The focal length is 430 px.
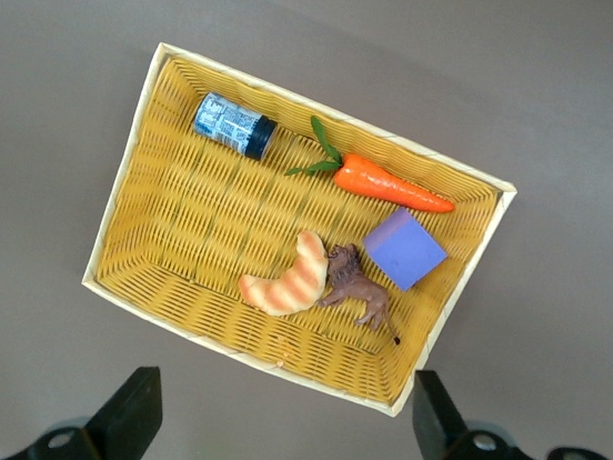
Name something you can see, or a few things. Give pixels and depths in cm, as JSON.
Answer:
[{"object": "yellow basket", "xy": [129, 189], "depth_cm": 46.5}]

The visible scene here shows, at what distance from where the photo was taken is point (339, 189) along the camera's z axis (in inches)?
19.70

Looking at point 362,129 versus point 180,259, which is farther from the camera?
point 180,259

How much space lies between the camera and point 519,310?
0.520 meters

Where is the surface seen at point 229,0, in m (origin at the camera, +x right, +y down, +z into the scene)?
(-0.085, -0.253, 0.469)

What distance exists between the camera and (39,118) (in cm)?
51.2

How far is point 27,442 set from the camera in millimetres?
610

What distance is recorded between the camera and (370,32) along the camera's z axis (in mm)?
466

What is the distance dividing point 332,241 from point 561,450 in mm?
417

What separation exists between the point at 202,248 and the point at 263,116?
18.0cm

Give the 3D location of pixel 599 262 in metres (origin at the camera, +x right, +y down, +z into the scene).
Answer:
(0.352, 0.039, 0.502)

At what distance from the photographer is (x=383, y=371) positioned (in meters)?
0.511

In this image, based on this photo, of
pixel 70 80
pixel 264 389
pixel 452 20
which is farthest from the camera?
pixel 264 389

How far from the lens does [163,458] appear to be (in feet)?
1.975

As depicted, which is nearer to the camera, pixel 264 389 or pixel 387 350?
pixel 387 350

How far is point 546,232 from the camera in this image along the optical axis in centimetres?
49.8

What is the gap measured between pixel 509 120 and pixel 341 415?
42.2cm

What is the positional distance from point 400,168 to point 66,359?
19.56 inches
